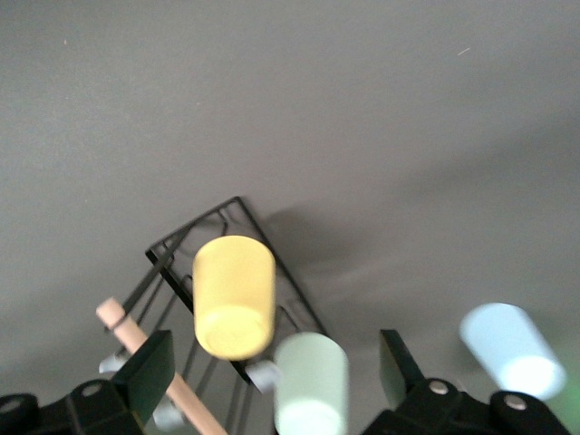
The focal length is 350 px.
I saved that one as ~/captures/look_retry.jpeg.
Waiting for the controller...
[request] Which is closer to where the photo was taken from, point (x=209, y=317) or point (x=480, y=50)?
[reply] point (x=209, y=317)
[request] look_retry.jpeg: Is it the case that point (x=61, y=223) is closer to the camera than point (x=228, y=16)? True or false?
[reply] false
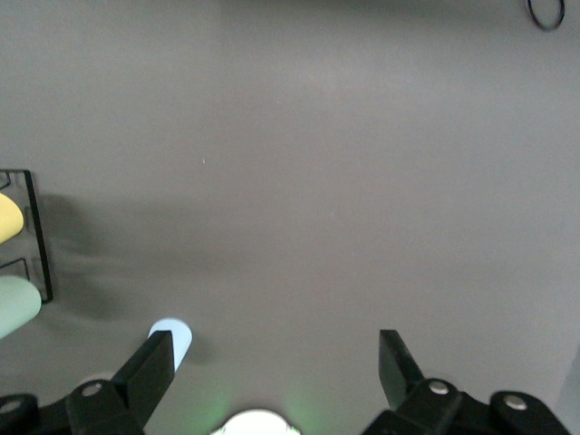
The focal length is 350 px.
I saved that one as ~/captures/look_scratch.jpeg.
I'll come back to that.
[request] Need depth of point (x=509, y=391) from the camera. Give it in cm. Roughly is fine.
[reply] 10 centimetres
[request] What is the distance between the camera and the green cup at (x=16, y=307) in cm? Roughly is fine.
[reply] 47 centimetres
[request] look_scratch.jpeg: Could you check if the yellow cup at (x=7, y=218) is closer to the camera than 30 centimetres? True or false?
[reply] false
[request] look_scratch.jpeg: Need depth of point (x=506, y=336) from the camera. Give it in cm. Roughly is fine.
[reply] 71 centimetres
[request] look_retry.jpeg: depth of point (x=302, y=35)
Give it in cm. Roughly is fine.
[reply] 33 centimetres
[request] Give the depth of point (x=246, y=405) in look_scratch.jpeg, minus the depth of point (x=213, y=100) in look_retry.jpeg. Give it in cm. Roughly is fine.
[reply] 35 centimetres
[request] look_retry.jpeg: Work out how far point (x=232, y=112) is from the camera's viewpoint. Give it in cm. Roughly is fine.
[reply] 36 centimetres
